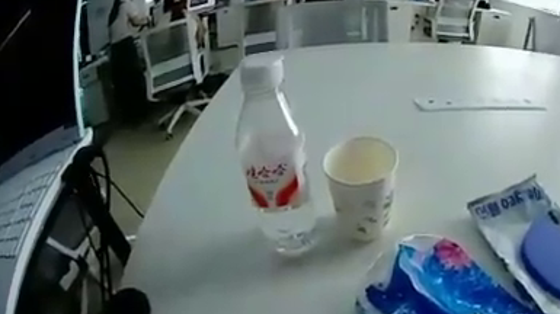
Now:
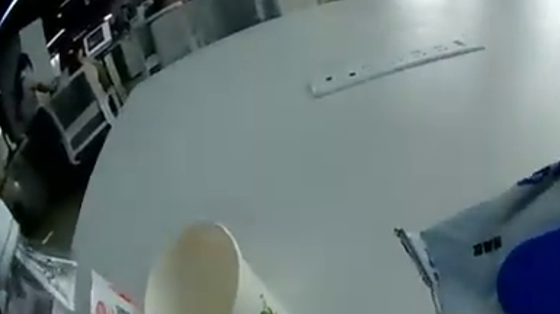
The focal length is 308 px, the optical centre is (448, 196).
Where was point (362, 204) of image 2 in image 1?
[447, 176]
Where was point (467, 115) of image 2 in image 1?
[524, 148]
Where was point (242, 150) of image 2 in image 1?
[363, 126]
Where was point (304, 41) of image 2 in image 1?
[411, 69]
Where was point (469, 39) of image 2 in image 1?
[537, 101]
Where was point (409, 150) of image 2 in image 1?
[482, 157]
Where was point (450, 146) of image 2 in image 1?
[509, 162]
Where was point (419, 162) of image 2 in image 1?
[487, 165]
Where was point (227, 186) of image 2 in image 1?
hidden
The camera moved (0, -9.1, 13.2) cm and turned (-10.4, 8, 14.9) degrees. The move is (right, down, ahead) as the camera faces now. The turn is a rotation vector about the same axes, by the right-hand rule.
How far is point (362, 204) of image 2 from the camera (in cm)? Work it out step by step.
In image 1: (447, 176)
Lens distortion: small
Without the rotation = (447, 176) rotated by (10.4, -8, -14.9) degrees = (391, 125)
Parallax in y = 125 - 204 = -79 px
Pixels from centre = 125 - 196 = -71 px
Depth = (focal length * move down - pixels from centre * move ahead) / parallax = (308 * (-9.1) - (-71) * 13.2) / (-79) = (-2802.8 - (-937.2)) / (-79) = -1865.6 / (-79) = 23.6 cm
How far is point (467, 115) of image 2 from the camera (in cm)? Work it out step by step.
In image 1: (524, 148)
Lens distortion: small
Without the rotation = (524, 148) rotated by (10.4, -8, -14.9) degrees = (460, 77)
Parallax in y = 77 - 115 = -38 px
Pixels from centre = 77 - 196 = -119 px
Depth = (focal length * move down - pixels from centre * move ahead) / parallax = (308 * (-9.1) - (-119) * 13.2) / (-38) = (-2802.8 - (-1570.8)) / (-38) = -1232 / (-38) = 32.4 cm
